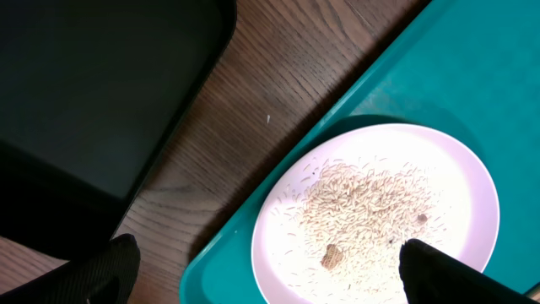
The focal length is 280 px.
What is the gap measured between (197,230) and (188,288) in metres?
0.045

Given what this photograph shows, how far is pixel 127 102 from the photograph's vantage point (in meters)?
0.179

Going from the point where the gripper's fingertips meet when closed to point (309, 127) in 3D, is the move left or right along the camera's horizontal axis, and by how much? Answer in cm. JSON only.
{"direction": "right", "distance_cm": 2.7}

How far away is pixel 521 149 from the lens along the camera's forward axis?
213 mm

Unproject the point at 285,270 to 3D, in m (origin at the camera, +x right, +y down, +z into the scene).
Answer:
(0.010, 0.090, 0.211)

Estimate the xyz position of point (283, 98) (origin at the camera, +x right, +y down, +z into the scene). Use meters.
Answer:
(0.008, -0.037, 0.188)

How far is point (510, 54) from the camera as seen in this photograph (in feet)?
0.623

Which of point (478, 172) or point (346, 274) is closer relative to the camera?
point (478, 172)

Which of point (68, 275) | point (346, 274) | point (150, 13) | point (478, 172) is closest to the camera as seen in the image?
point (68, 275)

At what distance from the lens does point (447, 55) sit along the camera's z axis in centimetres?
18.6

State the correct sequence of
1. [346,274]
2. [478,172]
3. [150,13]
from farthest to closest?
[346,274] → [478,172] → [150,13]

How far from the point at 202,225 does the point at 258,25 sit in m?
0.149

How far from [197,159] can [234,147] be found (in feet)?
0.092

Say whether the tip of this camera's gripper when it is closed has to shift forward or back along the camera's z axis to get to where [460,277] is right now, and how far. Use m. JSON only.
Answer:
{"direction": "back", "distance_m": 0.028}

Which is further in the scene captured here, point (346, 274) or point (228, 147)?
point (346, 274)

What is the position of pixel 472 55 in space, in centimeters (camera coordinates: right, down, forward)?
(13.9, -6.8, 18.8)

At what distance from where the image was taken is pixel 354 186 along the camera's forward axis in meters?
0.197

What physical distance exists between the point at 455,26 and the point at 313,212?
0.520 feet

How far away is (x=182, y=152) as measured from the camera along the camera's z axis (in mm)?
194

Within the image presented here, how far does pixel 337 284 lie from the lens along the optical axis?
21.9 centimetres

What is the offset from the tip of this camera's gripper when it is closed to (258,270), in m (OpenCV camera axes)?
(-0.009, 0.052, 0.105)

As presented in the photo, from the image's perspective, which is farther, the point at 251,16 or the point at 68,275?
the point at 251,16

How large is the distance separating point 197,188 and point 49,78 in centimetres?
11.7

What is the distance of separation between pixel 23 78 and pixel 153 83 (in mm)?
79

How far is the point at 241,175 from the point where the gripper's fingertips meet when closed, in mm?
110

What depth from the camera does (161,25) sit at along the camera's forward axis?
0.550ft

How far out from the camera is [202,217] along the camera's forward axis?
0.687 feet
